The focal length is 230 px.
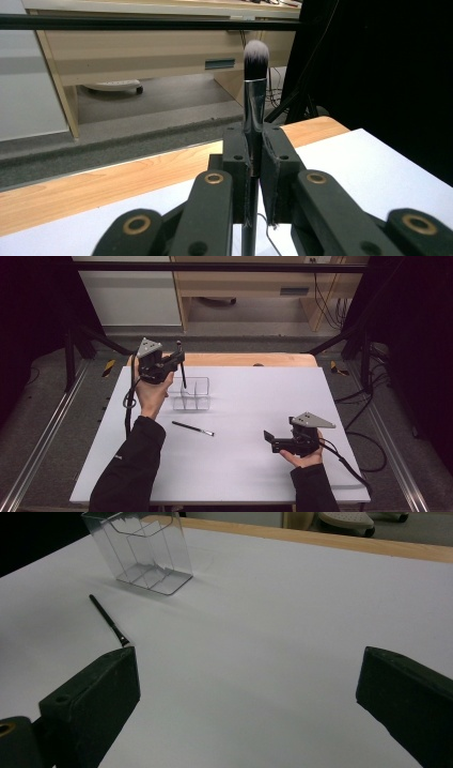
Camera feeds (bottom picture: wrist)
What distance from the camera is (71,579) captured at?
1.318ft

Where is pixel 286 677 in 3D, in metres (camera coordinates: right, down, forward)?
(0.056, 0.036, 0.215)

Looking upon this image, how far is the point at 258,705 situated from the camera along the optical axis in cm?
20.0

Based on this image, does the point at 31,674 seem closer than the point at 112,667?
No

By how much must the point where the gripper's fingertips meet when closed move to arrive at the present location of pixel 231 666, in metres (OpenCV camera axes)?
(-0.004, 0.020, 0.120)

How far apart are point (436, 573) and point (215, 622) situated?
0.945 feet

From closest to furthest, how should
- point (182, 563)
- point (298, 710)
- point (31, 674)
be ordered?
point (298, 710) < point (31, 674) < point (182, 563)

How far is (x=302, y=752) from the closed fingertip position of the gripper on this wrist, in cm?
10.7

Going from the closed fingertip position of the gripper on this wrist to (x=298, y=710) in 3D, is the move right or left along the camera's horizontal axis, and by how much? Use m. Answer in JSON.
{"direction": "right", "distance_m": 0.051}

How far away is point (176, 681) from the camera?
227 mm

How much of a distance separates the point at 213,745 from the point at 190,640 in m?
0.12

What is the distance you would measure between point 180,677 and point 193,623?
7.7cm

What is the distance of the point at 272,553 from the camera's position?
37.9 cm

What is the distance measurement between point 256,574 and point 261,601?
0.07 meters

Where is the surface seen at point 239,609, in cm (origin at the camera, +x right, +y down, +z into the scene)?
(1.7, -3.7, 29.1)

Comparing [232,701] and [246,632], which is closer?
[232,701]

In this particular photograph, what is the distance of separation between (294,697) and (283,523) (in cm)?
143.9

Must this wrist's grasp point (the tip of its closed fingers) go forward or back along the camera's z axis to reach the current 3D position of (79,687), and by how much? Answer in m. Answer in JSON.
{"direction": "back", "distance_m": 0.050}

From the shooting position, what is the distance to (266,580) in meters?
0.33

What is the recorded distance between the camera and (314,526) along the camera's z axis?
177.0cm

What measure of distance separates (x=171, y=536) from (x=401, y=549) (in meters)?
0.37

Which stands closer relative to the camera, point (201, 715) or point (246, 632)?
point (201, 715)

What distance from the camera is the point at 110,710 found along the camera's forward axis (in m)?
0.07

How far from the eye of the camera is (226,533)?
17.93 inches

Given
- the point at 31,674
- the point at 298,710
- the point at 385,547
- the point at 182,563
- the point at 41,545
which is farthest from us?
the point at 41,545

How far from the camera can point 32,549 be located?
0.74m

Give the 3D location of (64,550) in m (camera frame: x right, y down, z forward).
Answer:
(-0.351, -0.193, 0.500)
